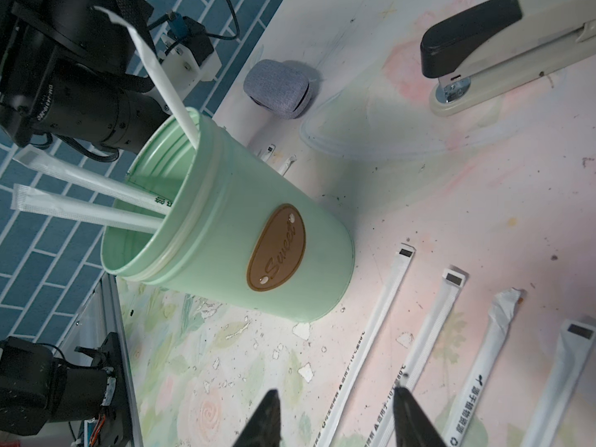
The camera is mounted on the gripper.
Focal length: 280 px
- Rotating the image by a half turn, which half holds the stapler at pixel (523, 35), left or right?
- Left
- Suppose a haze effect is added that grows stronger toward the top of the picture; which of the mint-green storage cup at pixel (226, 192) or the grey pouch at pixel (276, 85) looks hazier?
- The grey pouch
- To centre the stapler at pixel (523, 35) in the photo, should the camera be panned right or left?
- Right
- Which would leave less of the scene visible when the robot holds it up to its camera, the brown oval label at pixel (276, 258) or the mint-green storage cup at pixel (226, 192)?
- The mint-green storage cup
